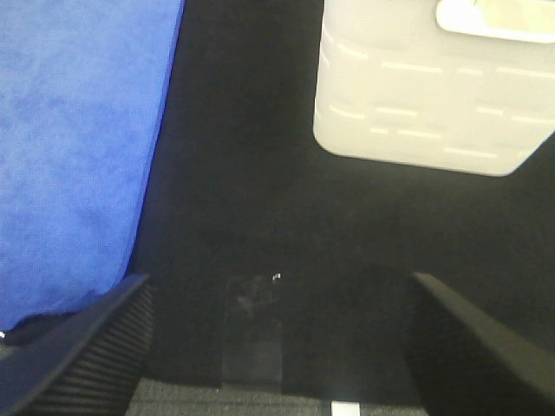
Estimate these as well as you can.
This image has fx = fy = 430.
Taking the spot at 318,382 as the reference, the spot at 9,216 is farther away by 0.051m.
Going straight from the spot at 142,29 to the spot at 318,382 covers 0.430m.
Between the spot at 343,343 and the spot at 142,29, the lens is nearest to the spot at 343,343.
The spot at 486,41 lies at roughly 0.302m from the camera.
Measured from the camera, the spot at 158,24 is 0.524m away.
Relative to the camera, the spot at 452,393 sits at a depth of 0.097m.
